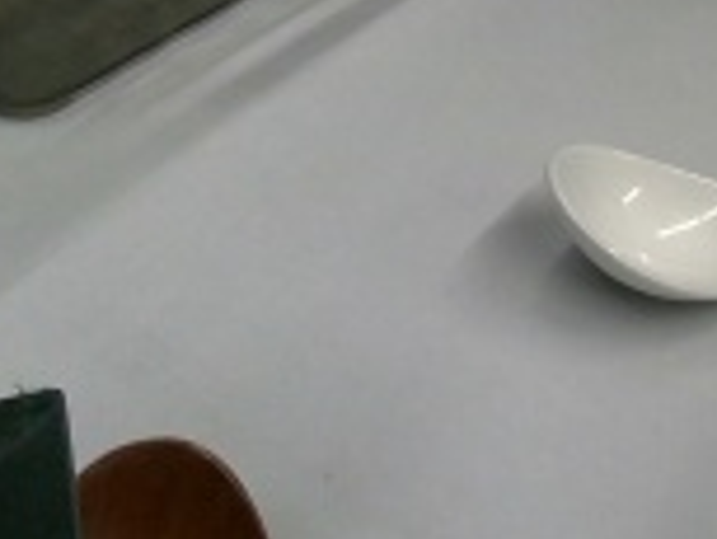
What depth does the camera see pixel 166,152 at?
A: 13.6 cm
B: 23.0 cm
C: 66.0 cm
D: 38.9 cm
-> B
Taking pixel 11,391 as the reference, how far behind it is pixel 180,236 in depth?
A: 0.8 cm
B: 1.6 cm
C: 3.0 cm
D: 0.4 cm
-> C
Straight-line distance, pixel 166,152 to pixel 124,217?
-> 2.2 cm
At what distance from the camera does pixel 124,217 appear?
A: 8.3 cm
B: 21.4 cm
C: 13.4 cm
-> B
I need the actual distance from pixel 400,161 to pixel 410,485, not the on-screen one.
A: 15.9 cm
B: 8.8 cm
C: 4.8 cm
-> B
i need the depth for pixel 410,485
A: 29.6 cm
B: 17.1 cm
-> B
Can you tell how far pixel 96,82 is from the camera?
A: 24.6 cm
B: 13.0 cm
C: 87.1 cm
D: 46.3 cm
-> A
